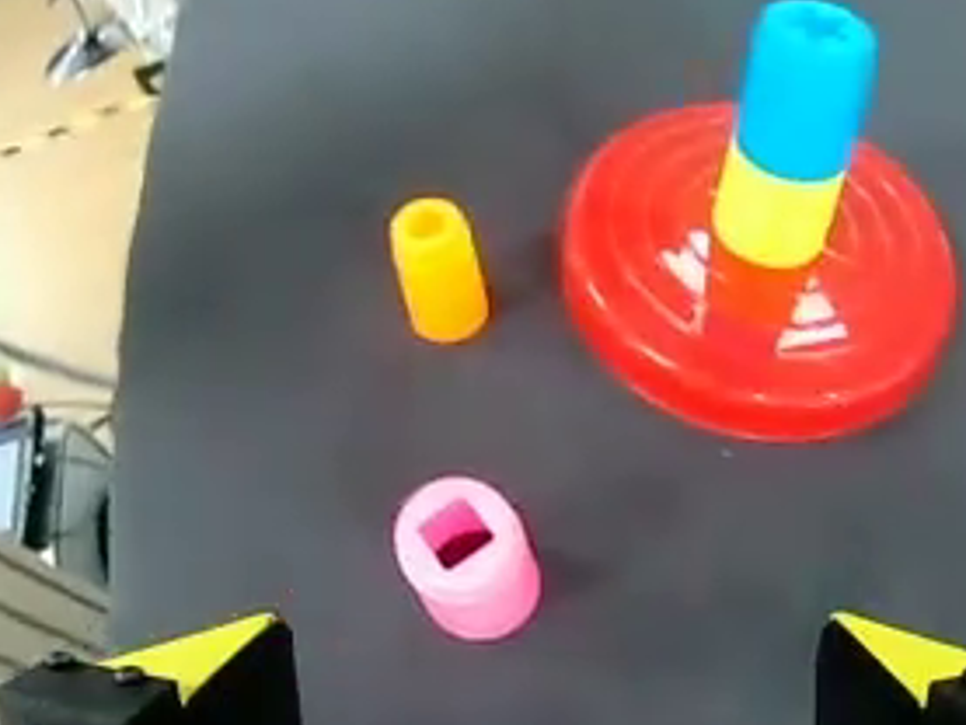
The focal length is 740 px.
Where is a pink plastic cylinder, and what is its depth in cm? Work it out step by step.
Pixel: (462, 535)
Edges: (415, 594), (520, 525)
Span in the image = sqrt((520 - 415)**2 + (594 - 525)**2) = 126 px
True span ~ 3.5 cm
Depth = focal length * true span / span in the image = 740 * 3.5 / 126 = 20.6 cm
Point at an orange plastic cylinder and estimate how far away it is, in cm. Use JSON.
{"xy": [430, 235], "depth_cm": 26.8}
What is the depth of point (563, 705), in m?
0.23
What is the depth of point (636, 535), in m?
0.26
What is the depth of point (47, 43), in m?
1.90
